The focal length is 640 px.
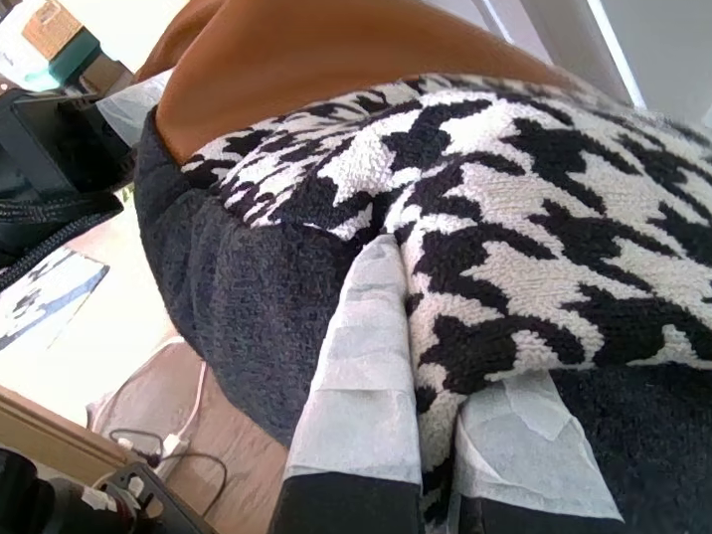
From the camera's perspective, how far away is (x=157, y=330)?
6.867 feet

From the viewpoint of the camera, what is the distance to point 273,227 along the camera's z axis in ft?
0.57

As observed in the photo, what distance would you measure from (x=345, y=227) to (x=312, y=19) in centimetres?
13.5

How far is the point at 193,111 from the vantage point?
25.0 centimetres

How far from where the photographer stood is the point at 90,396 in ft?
6.84

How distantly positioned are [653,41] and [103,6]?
0.89 m

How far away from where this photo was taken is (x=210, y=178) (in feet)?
0.75

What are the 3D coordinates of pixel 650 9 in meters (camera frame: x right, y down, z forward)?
(0.393, -0.342, 0.866)

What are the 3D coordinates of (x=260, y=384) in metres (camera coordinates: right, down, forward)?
(-0.026, 0.033, 0.178)

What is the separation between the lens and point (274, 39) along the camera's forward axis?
25.9 cm

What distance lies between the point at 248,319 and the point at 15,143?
0.18 meters

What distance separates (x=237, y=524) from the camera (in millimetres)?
1303

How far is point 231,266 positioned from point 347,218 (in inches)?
1.70

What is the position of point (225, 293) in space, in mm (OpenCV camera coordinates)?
(-37, 8, 186)

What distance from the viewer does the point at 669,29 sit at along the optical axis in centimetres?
90.1

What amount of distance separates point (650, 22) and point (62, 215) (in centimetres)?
83.4

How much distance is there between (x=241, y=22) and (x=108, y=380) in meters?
2.03

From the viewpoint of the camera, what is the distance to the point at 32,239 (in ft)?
1.07
